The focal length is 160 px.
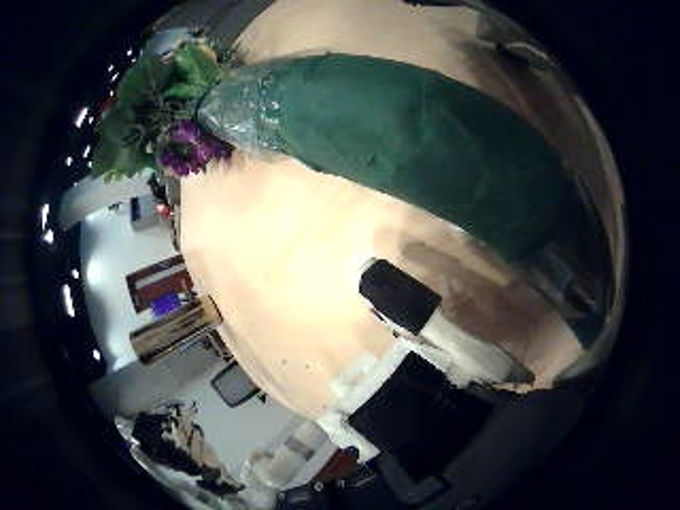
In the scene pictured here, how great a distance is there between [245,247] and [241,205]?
0.152 ft

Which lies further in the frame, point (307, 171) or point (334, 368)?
point (334, 368)

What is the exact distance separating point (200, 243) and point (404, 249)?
15.36 inches

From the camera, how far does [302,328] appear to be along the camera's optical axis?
14.7 centimetres

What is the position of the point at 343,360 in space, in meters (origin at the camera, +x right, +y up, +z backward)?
(0.007, -0.099, -0.130)

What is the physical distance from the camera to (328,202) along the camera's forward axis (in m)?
0.092

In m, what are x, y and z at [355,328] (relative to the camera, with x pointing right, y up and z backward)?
(0.014, -0.056, -0.109)

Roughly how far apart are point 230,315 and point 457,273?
39.7 cm

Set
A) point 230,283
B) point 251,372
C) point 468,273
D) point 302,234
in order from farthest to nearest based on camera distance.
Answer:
1. point 251,372
2. point 230,283
3. point 302,234
4. point 468,273

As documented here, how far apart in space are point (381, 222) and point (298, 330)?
135 millimetres

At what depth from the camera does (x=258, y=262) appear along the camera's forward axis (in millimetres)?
155

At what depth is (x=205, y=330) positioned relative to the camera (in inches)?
13.23

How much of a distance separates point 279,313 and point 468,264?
0.562ft

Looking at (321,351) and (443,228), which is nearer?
(443,228)

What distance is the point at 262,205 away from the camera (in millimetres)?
126

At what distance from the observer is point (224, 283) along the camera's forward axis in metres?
0.252

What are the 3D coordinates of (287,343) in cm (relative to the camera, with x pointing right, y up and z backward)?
(-5.9, -11.4, -17.8)

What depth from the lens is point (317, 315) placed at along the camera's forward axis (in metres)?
0.128

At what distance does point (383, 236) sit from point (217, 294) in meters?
0.392

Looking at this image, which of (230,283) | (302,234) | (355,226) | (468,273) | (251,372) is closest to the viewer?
(468,273)

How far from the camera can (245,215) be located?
0.146m

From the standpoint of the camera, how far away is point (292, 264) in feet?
0.413

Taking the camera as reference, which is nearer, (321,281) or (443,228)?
(443,228)
